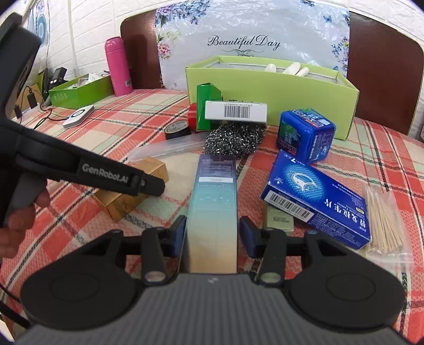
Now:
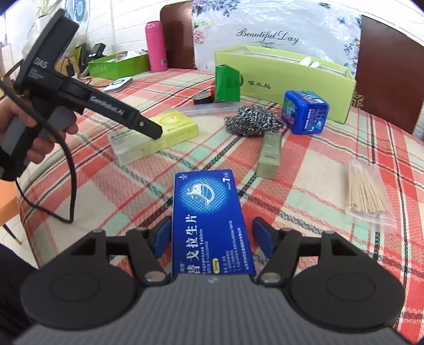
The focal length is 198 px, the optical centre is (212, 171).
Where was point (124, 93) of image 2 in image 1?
[85, 127]
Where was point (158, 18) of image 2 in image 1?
[118, 34]
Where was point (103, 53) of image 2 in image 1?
[65, 78]
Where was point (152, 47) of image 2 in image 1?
[114, 67]
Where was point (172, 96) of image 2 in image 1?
[139, 128]
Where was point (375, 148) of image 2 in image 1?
[382, 165]
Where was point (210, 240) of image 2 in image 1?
out of view
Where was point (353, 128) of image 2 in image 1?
[355, 143]
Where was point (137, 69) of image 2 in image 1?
[99, 94]
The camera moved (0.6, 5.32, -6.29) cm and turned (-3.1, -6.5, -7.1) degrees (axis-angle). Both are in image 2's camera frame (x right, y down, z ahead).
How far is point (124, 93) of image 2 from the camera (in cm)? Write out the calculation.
In image 1: (85, 127)
Lens distortion: too large to triangulate
Depth by eye ≈ 44.4 cm
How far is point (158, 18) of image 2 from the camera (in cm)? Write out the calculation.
In image 1: (118, 34)
Lens distortion: too large to triangulate
Depth by eye ≈ 56.7 cm
